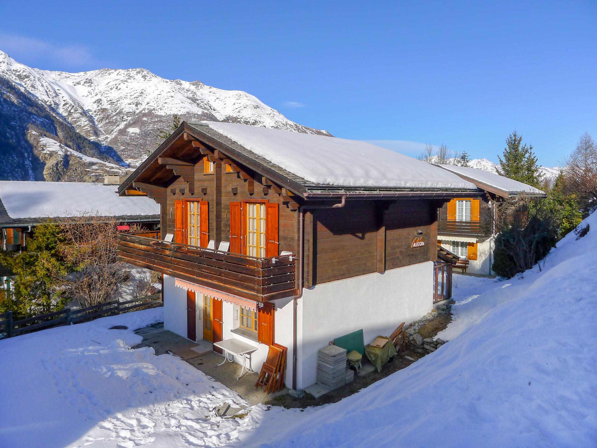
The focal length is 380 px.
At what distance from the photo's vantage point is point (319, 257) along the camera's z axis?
33.1ft

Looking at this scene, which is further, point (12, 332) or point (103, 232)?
point (103, 232)

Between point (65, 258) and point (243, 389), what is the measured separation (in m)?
11.5

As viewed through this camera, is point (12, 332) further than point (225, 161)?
Yes

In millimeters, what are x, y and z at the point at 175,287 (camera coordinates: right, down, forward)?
(-4635, 2398, 14289)

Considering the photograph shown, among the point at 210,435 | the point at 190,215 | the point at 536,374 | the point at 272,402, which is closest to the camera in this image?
the point at 536,374

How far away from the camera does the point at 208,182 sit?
12461 mm

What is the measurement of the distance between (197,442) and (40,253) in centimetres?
1271

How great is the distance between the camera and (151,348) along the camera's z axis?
12422 mm

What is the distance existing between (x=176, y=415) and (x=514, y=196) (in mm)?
22942

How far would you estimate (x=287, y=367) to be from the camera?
9.94m

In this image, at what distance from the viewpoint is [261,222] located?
10859mm

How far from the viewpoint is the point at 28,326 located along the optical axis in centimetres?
1419

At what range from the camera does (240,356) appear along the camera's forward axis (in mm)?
11461

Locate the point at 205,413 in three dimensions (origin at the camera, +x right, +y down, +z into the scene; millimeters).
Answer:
(-2169, 4403, 8773)

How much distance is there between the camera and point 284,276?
927 centimetres

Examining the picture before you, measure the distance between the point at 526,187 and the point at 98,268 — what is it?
2879cm

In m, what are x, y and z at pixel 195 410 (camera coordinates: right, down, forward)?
(-2.41, 4.37, 8.88)

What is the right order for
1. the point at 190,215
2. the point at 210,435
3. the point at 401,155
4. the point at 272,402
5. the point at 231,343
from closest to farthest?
the point at 210,435
the point at 272,402
the point at 231,343
the point at 190,215
the point at 401,155

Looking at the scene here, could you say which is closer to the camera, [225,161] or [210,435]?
[210,435]

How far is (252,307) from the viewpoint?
9.22 metres

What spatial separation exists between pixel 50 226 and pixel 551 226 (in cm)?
2274

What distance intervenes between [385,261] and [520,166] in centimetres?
3464
